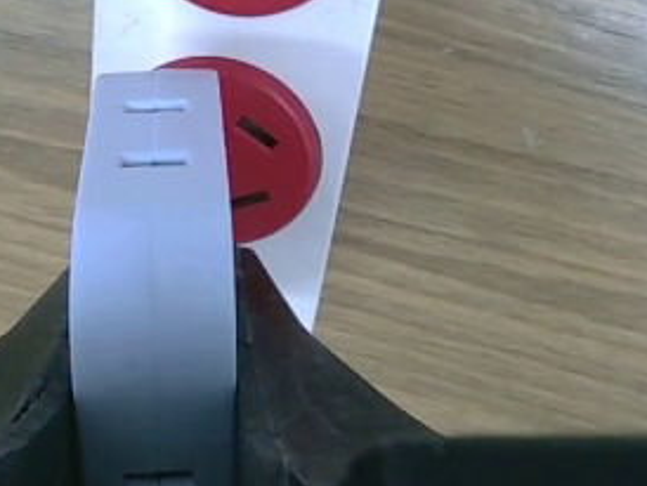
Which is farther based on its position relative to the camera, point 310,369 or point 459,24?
point 459,24

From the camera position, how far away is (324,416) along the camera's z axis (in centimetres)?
8.4

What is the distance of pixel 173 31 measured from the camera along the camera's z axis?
14.9 cm

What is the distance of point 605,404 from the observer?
22.7 cm

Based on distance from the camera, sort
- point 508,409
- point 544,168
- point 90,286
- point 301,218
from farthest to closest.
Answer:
1. point 508,409
2. point 544,168
3. point 301,218
4. point 90,286

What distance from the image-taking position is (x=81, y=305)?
9.3 centimetres

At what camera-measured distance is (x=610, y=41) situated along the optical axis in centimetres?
17.6

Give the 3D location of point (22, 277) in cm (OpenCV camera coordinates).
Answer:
(-7.2, 0.8, 21.8)

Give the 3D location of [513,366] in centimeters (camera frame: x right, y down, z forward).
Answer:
(4.2, 2.8, 22.3)

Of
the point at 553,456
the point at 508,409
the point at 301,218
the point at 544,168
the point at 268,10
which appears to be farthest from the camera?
the point at 508,409

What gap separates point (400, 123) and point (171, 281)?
0.102m

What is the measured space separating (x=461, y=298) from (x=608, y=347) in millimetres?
34

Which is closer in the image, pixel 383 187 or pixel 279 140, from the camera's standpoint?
pixel 279 140

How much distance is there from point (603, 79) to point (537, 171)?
23 millimetres

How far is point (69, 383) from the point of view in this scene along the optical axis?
0.302 feet

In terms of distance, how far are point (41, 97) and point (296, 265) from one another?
6.6cm

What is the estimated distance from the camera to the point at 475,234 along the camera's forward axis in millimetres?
202

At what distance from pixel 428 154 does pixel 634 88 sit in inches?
1.58

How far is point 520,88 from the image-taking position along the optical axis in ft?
0.599

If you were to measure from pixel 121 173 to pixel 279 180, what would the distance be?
0.057 meters

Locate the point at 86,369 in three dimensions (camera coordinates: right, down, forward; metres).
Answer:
(-0.024, 0.012, 0.092)

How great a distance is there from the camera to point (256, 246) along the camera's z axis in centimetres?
17.1

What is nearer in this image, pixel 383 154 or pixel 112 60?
pixel 112 60
